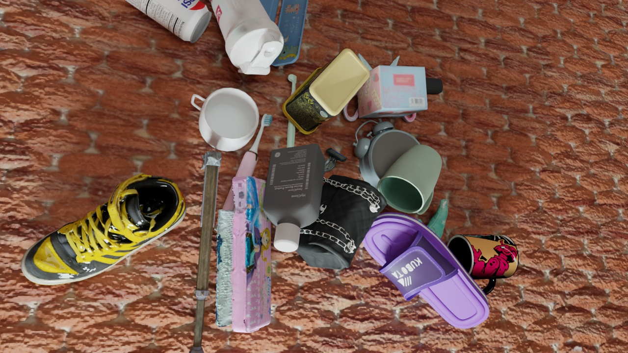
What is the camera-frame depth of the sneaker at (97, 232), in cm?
62.6
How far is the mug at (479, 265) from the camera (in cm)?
83.3
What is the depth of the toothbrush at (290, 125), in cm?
81.1
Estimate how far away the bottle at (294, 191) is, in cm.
70.1
